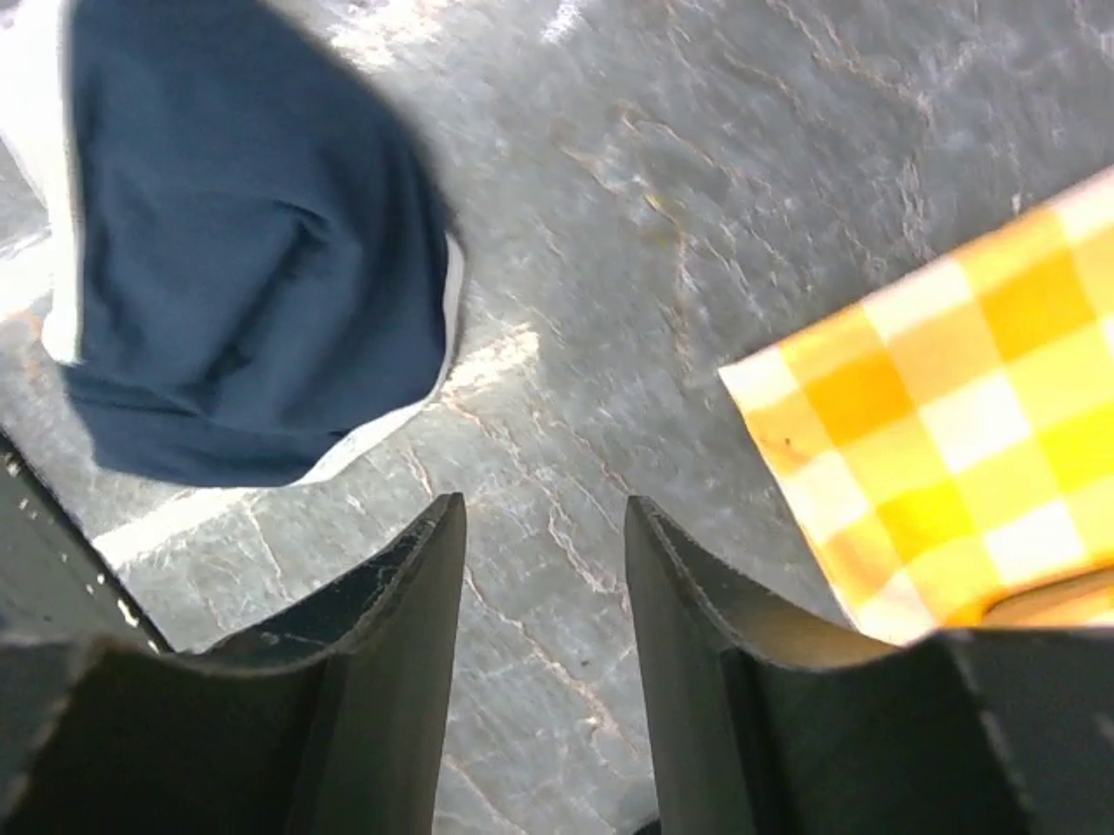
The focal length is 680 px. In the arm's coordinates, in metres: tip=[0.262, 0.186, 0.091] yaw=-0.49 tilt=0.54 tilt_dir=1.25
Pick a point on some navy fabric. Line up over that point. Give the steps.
Navy fabric: at (265, 218)
Spot straight below the gripper: (570, 403)
Gap right in the picture: about -0.085 m
Gap up in the picture: about 0.060 m
Picture right, in the arm's axes = (cos(yaw), sin(yaw)) = (cos(-0.49), sin(-0.49)) = (0.882, -0.471)
Picture up, in the arm's axes = (-sin(yaw), cos(yaw)) = (0.471, 0.882)
Move = gap right * picture right + gap up * picture up = -0.085 * (0.882, -0.471) + 0.060 * (0.471, 0.882) = (-0.047, 0.093) m
Goal = tip + move = (0.262, 0.186) + (-0.047, 0.093) = (0.215, 0.279) m
Distance to move = sqrt((-0.047)^2 + 0.093^2) = 0.104 m
Lined up before moving (within 0.02 m)? 0.104 >= 0.02, so no
